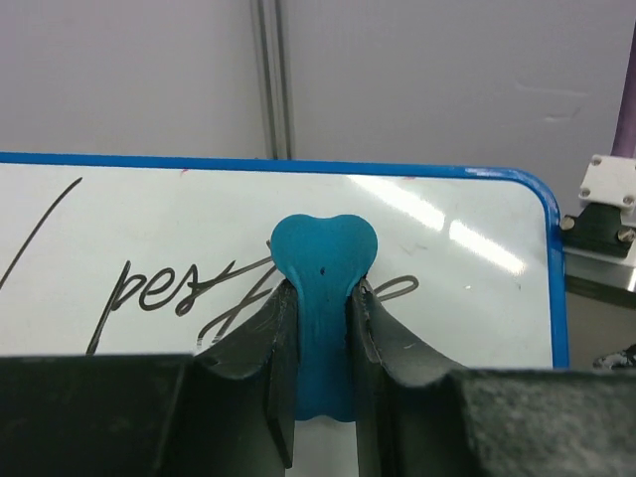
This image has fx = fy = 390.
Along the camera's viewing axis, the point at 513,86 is 353 millimetres out.
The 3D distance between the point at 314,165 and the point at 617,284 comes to 136 millimetres.
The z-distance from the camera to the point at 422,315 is 160 millimetres.
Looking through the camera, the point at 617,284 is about 155 millimetres away.
